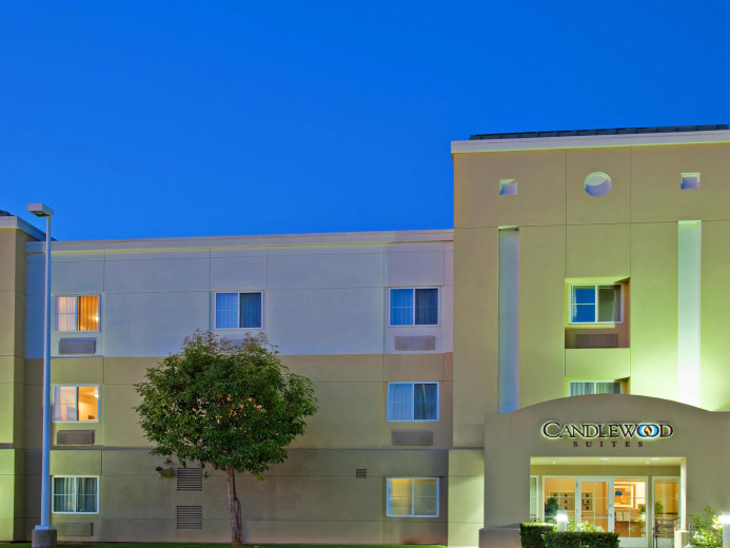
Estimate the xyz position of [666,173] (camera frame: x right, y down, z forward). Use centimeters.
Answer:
(892, -298, 2690)

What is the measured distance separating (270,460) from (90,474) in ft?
23.4

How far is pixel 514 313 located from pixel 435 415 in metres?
4.09

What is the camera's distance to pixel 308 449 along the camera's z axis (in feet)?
94.2

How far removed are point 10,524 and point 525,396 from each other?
54.7 ft

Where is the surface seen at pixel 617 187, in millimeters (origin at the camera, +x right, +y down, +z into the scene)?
(7532, -2589, 27062)

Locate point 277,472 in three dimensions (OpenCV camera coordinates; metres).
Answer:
(-2.76, 6.27, 28.75)

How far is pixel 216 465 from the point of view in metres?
25.4

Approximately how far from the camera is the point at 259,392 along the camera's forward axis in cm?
2563

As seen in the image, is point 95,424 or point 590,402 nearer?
point 590,402

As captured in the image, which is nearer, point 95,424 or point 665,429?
point 665,429

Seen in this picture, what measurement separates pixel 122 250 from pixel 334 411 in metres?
8.83

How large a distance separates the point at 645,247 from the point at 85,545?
19.2 metres

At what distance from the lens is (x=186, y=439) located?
1062 inches

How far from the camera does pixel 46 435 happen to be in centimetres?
2503

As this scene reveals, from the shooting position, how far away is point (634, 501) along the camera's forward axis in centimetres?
2651

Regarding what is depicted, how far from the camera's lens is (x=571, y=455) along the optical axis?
996 inches

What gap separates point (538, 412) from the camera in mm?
25454

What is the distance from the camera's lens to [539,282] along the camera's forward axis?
2723cm

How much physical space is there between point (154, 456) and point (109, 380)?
9.67ft
